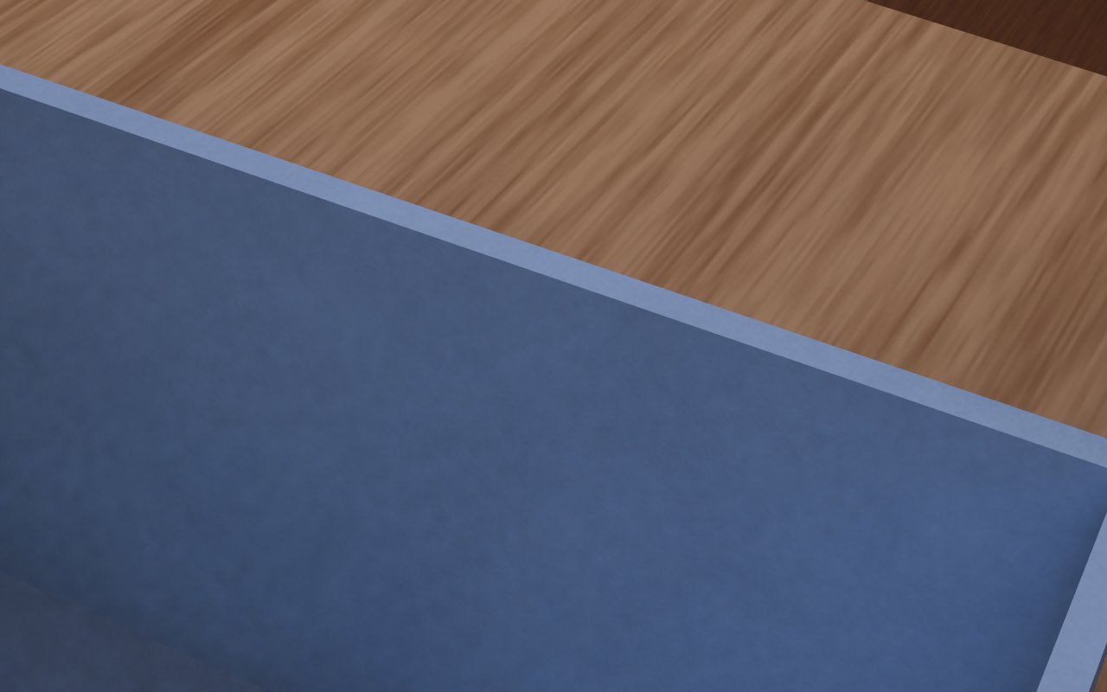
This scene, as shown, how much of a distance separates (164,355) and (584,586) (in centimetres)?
7.4

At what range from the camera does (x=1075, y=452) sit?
0.226 metres

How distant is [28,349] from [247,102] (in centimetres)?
18.0

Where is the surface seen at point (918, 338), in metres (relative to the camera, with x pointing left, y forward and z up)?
(-0.080, 0.422, 0.002)

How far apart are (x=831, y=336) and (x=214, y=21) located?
0.193 metres

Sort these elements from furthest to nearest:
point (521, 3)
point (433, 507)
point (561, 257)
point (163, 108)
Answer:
1. point (521, 3)
2. point (163, 108)
3. point (433, 507)
4. point (561, 257)

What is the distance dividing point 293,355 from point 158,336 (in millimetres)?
26

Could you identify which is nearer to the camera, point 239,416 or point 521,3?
point 239,416

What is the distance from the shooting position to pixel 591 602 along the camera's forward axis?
0.284 meters

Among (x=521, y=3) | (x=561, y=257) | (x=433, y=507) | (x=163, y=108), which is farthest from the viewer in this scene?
(x=521, y=3)

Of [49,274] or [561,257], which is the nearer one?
[561,257]

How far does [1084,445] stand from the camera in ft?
0.745

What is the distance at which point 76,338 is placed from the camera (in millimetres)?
304

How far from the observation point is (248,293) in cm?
27.7

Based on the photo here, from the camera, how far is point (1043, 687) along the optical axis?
20.0 centimetres

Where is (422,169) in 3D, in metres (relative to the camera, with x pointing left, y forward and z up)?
(0.032, 0.463, 0.043)

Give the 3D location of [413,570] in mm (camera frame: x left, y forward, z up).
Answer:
(22, 300, -35)

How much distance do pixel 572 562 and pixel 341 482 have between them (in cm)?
4.0

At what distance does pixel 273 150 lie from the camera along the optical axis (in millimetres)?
467

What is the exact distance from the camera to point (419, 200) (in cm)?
45.4

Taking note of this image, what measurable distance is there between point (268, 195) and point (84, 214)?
0.037 meters

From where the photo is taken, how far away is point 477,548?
11.38 inches
